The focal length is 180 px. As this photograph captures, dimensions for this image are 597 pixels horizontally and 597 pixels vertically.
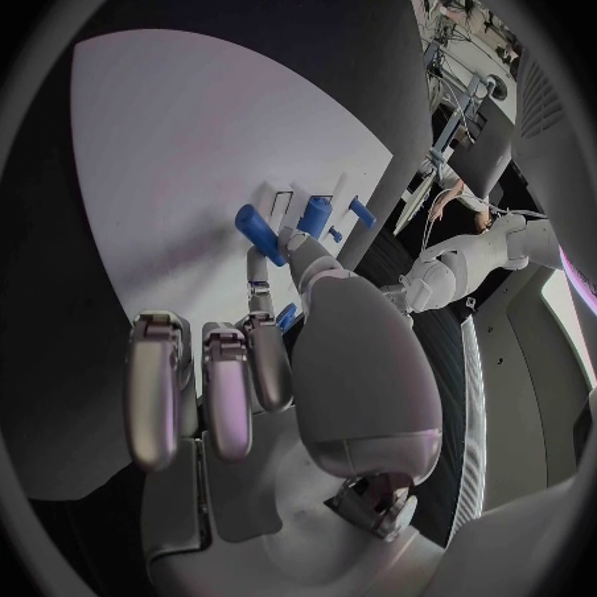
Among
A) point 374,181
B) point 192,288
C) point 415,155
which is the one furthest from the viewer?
point 415,155

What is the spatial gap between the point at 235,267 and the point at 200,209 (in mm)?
68

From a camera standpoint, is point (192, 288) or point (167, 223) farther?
point (192, 288)

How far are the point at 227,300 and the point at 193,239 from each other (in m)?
0.085

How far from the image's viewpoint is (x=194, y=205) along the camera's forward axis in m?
0.092

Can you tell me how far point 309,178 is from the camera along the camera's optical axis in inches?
6.15

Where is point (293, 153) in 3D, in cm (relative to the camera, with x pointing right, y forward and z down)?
(-0.3, 12.3, -9.1)

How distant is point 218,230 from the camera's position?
0.119m

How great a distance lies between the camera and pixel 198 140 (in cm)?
7.0

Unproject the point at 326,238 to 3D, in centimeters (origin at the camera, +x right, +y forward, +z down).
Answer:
(4.4, 26.8, -7.4)

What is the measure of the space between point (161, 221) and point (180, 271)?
0.126 ft

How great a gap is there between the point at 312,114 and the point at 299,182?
5.2 cm

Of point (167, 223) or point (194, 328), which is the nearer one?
point (167, 223)

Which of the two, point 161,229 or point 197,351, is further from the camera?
point 197,351

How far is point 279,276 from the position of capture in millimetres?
246

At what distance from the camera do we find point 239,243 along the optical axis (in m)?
0.145

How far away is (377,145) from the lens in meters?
0.203

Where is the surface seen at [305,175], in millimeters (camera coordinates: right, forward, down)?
(7, 149, -91)

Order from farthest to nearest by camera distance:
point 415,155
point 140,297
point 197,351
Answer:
point 415,155 → point 197,351 → point 140,297

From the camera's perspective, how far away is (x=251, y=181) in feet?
0.372

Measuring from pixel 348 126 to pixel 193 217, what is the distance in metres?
0.156

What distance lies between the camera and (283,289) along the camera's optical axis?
0.937 ft
